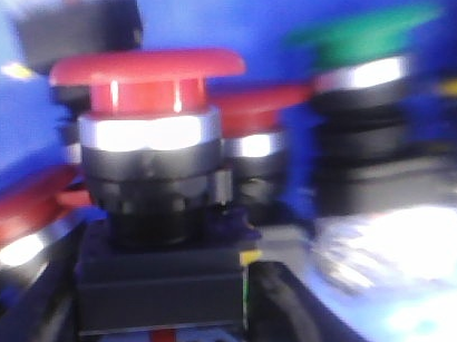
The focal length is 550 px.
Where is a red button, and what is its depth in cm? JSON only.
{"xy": [29, 206], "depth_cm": 16.3}
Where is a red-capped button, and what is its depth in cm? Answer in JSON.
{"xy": [137, 82], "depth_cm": 10.0}
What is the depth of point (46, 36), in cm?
15.9
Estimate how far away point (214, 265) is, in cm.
10.6
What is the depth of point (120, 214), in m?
0.108
